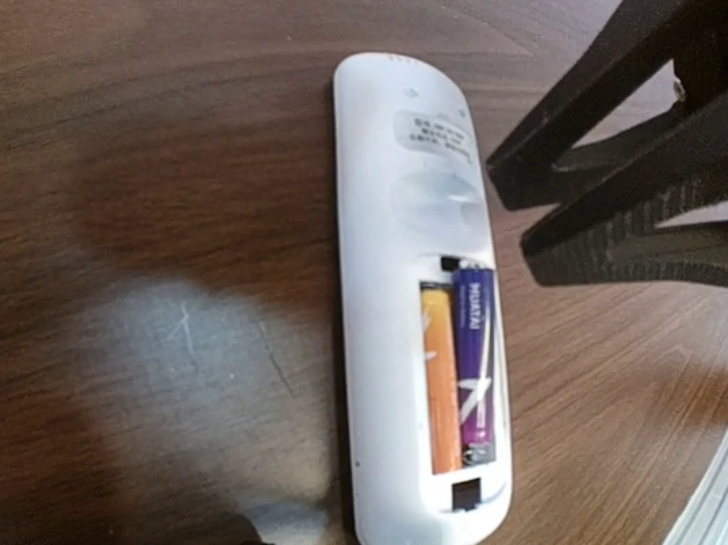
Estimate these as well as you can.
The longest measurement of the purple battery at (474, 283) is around 48mm.
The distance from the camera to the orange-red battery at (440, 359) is 104mm.
